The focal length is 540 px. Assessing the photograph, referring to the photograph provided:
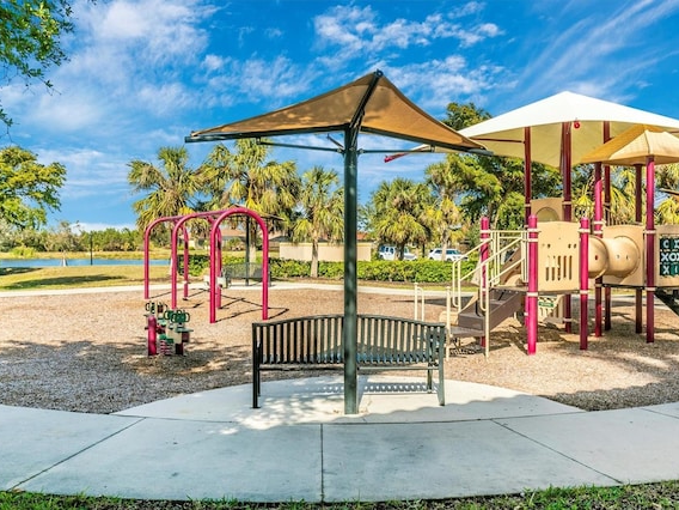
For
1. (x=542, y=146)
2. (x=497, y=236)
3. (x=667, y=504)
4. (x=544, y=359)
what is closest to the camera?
(x=667, y=504)

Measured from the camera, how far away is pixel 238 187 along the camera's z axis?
30437 mm

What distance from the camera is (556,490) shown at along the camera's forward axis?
3.44 m

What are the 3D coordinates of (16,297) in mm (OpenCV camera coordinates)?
(-10994, 1441, 18570)

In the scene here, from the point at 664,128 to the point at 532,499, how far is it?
9.93m

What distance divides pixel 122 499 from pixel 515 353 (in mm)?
7108

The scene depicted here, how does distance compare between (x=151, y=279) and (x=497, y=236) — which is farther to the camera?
(x=151, y=279)

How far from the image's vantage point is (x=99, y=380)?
6948mm

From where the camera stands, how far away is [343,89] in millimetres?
4738

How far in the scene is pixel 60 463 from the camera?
3.90 meters

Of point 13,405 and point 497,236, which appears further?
point 497,236

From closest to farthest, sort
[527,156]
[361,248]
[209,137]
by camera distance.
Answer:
[209,137], [527,156], [361,248]

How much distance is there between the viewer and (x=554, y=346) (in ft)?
32.0

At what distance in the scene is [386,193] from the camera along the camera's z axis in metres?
53.4

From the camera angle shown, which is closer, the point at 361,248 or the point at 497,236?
the point at 497,236

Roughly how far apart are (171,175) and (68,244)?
5590 cm

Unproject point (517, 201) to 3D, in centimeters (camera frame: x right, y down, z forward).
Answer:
(887, -266, 2696)

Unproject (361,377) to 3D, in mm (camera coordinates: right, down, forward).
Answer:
(285, 1575, 6966)

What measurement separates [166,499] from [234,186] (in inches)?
1101

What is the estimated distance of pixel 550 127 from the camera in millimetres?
12584

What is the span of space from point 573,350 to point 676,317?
19.6 feet

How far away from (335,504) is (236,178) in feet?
94.5

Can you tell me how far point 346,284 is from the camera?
539 cm
